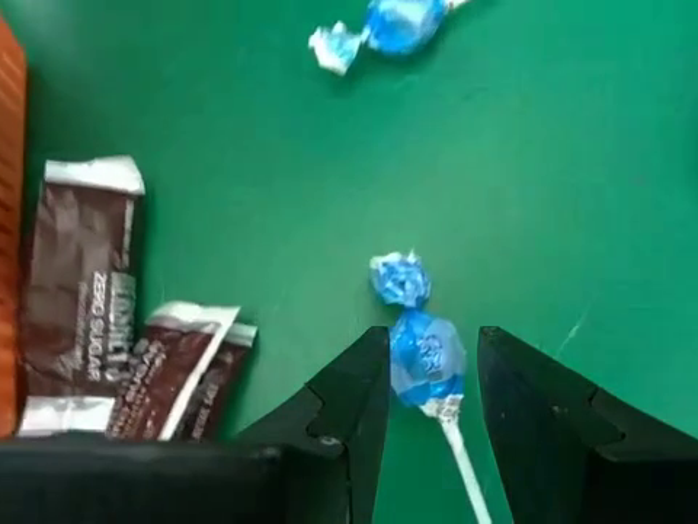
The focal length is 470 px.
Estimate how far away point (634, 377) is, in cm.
12.9
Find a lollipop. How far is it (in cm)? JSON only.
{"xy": [428, 354], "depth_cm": 11.5}
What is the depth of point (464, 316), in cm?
13.4
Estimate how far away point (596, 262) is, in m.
0.138
